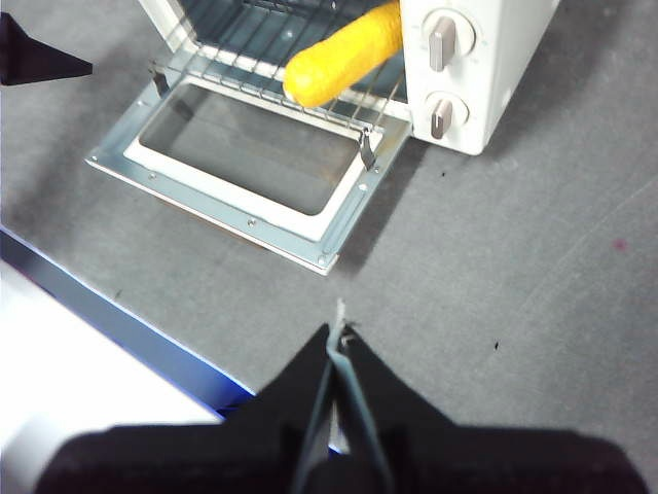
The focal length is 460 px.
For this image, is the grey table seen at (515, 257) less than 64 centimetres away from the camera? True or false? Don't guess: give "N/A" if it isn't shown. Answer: True.
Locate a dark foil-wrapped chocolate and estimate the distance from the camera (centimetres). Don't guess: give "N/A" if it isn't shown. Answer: N/A
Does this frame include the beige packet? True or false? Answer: False.
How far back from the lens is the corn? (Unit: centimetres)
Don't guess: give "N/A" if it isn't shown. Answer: 35.5
